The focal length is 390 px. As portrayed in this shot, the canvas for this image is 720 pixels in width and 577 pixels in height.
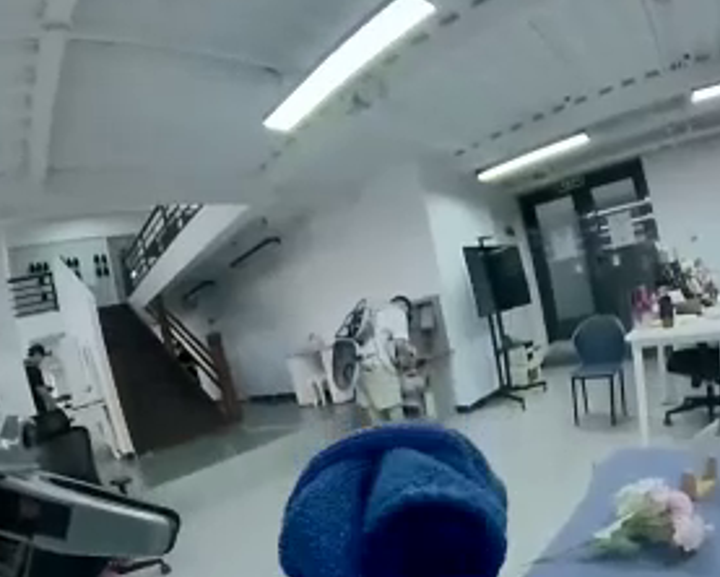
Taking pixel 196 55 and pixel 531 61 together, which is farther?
pixel 531 61

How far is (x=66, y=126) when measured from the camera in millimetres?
2378

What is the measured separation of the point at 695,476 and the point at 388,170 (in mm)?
4259

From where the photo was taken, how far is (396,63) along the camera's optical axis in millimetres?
2669

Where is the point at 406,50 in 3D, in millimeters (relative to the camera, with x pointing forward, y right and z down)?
(2611, 304, -1617)

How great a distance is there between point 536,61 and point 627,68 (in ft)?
3.14

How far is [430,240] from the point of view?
4184 millimetres

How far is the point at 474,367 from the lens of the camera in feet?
13.54

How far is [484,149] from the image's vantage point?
4.47m

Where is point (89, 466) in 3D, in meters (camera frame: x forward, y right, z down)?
(1.928, -1.655, 0.981)

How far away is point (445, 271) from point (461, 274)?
0.901 feet

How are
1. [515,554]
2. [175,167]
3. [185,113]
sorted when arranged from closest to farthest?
[515,554]
[185,113]
[175,167]

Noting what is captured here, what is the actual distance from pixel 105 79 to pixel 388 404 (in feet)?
10.08

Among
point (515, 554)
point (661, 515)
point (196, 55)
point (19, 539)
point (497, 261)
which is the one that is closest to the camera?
point (19, 539)

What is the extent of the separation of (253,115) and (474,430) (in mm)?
3222

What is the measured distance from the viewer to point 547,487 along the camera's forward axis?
1.93 m

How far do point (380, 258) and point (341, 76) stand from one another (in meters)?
2.56

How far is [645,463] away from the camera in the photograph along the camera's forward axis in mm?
723

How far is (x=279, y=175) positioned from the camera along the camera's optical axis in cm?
387.7

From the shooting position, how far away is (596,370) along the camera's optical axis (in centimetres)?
278.3

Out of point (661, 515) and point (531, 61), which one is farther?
point (531, 61)

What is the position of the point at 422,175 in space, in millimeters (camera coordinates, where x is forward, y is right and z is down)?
(4327, 660, -1228)

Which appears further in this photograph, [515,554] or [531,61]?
[531,61]
